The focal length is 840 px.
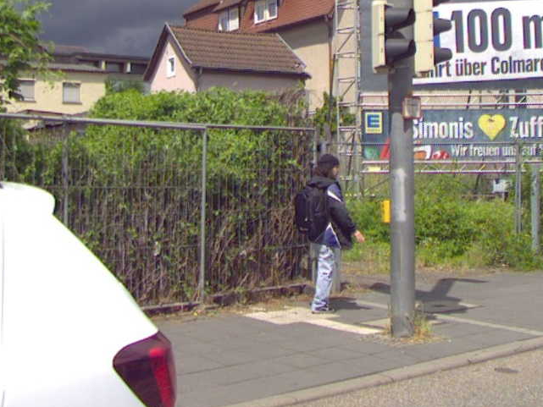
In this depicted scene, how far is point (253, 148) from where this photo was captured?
975cm

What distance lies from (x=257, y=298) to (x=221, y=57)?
20.4 m

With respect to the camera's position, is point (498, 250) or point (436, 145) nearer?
point (498, 250)

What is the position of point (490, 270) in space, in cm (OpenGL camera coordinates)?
(323, -96, -1302)

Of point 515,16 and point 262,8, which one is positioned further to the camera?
point 262,8

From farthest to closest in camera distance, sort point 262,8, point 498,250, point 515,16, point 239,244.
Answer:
point 262,8
point 515,16
point 498,250
point 239,244

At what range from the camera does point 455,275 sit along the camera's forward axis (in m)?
12.3

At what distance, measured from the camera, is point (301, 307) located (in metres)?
9.21

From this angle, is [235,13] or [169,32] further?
[235,13]

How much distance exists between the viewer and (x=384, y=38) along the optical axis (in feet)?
24.5

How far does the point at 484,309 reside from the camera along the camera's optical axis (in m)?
9.53

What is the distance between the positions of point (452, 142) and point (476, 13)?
2592 mm

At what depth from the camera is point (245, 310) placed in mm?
8812

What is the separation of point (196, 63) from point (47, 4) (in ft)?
66.6

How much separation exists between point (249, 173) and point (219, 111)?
3.87ft

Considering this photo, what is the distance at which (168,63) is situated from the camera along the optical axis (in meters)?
29.9

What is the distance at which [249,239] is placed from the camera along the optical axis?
31.2 feet

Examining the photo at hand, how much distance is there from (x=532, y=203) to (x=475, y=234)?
1009 mm

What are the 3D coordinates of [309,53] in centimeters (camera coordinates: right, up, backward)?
(164, 652, -3803)

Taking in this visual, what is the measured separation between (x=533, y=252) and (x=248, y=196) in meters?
5.95

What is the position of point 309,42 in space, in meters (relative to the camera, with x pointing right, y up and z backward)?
(1.64, 7.00, -38.02)

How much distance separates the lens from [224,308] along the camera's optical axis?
8.97 m

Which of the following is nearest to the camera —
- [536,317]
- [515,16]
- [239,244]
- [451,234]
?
[536,317]
